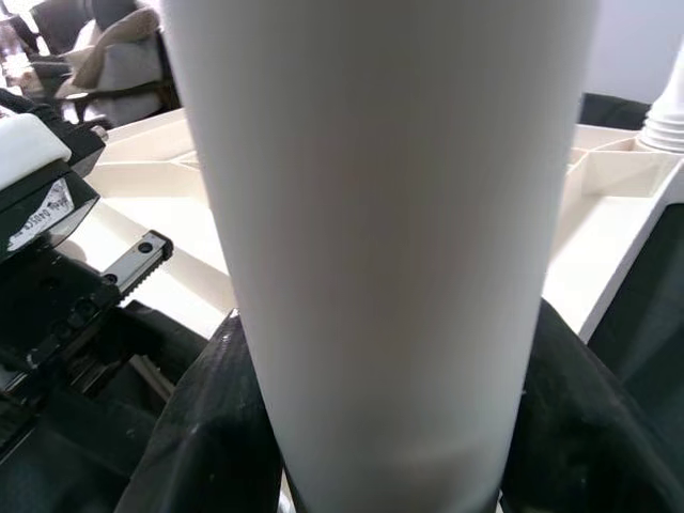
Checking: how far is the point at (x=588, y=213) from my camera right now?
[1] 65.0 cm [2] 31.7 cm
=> [2] 31.7 cm
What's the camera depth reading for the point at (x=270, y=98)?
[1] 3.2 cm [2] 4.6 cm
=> [2] 4.6 cm
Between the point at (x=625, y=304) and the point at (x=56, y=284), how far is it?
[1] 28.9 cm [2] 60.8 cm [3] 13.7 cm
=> [1] 28.9 cm
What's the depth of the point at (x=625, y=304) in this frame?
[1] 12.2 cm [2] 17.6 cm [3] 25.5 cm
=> [3] 25.5 cm
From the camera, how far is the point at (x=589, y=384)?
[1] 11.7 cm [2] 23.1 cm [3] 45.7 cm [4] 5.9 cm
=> [4] 5.9 cm
